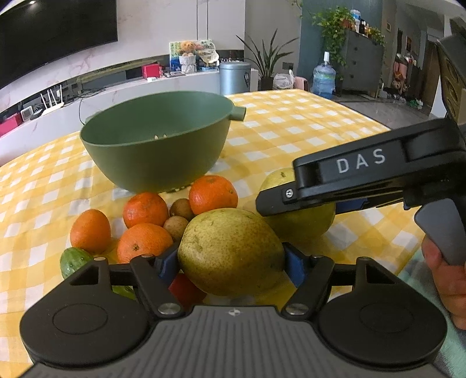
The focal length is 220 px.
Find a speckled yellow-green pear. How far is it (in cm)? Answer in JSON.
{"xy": [231, 250], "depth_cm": 11.2}
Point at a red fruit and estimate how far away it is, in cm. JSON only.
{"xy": [185, 289], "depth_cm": 13.4}
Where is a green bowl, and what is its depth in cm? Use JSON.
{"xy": [157, 145], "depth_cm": 17.6}
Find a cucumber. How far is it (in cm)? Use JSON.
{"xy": [74, 262], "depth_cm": 12.5}
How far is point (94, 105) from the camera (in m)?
1.258
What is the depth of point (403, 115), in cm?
239.5
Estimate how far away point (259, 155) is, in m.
0.310
